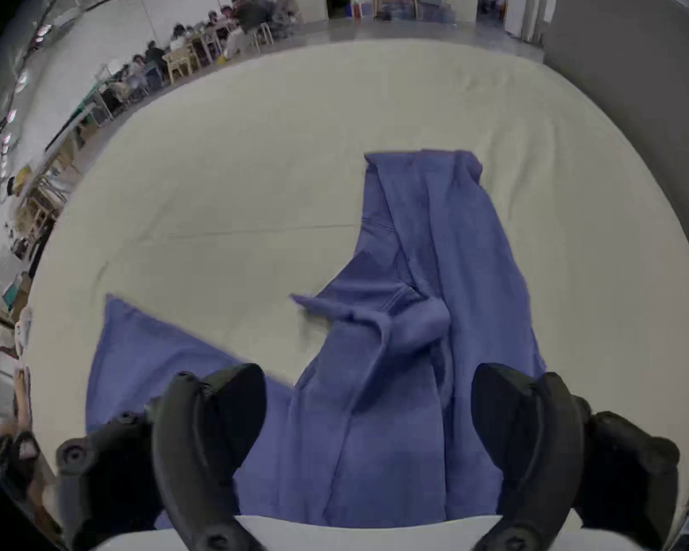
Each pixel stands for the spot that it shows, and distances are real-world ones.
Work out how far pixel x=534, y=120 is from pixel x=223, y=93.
Straight line: 0.713 metres.

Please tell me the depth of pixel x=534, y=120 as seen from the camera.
Roughly 0.264 metres from the viewpoint.

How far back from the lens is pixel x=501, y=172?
Somewhere near 0.222 metres.

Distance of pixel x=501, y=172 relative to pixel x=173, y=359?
That's roughly 0.400 metres.

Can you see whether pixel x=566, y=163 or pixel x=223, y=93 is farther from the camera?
Pixel x=223, y=93 is farther.

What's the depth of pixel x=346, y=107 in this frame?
The depth is 0.316 metres.

